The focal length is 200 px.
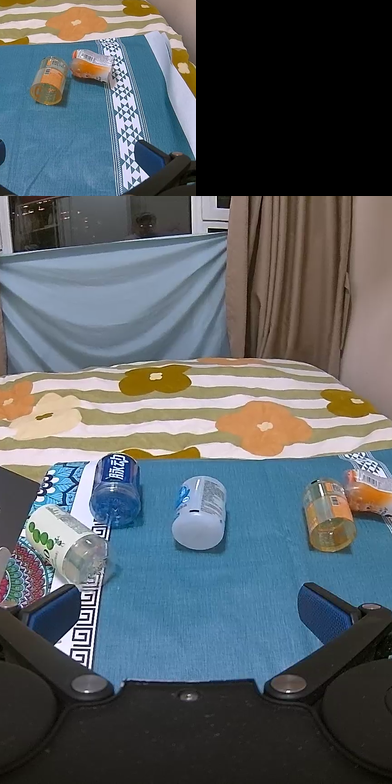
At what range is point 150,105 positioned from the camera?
1.306 ft

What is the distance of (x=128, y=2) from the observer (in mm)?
1068

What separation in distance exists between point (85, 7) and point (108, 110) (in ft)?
2.579

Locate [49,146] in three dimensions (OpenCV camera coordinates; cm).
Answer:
(-8.1, 8.2, 32.7)

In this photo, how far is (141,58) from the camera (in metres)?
0.490

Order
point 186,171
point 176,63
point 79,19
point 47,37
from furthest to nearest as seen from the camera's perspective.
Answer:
point 79,19, point 47,37, point 176,63, point 186,171

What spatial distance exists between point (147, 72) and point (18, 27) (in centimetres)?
68.7

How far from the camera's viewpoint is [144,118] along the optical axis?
14.88 inches

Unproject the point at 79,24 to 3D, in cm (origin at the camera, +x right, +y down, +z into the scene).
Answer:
(-8.0, -34.4, 89.4)

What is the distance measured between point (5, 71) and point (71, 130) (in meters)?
0.223

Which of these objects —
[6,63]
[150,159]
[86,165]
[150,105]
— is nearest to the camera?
[150,159]

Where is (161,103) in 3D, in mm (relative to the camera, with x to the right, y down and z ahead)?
(133, 11, 403)

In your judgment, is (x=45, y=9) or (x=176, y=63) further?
(x=45, y=9)

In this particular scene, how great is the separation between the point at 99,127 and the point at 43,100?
115mm

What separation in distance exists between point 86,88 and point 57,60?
3.30 inches

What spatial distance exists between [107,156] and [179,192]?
0.274 meters

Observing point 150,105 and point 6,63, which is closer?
point 150,105

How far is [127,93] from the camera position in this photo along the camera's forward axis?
0.415 meters

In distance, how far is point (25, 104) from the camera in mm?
376

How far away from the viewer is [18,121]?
351mm

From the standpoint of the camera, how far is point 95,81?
42.9 centimetres

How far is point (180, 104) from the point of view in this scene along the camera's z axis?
34.5 cm
